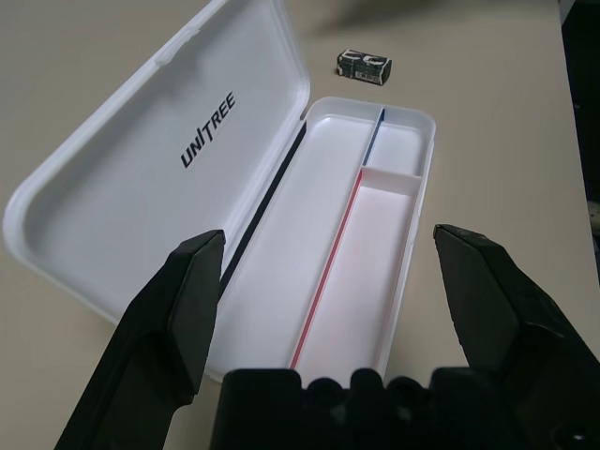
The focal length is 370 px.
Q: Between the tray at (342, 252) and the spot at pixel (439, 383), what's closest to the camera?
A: the spot at pixel (439, 383)
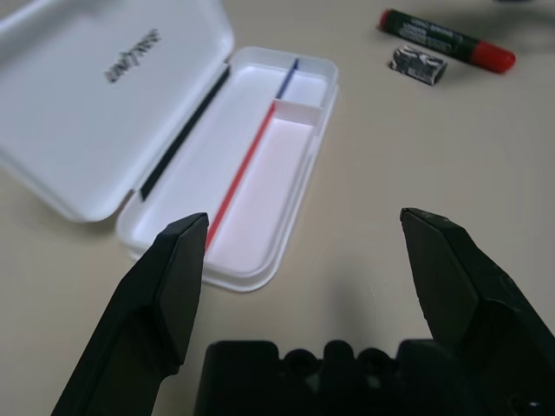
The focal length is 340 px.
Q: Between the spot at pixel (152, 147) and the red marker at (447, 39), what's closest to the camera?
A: the spot at pixel (152, 147)
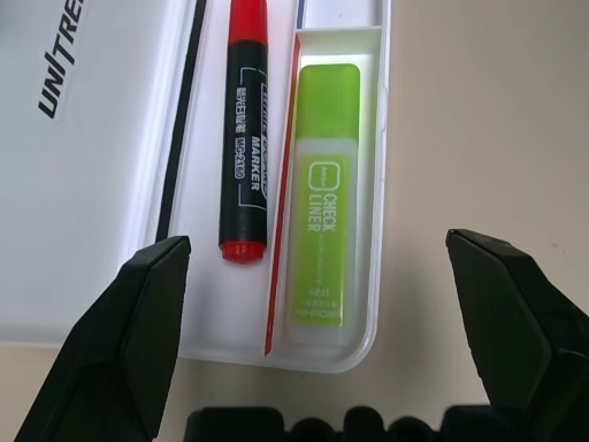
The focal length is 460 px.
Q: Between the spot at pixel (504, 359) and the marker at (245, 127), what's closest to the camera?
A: the spot at pixel (504, 359)
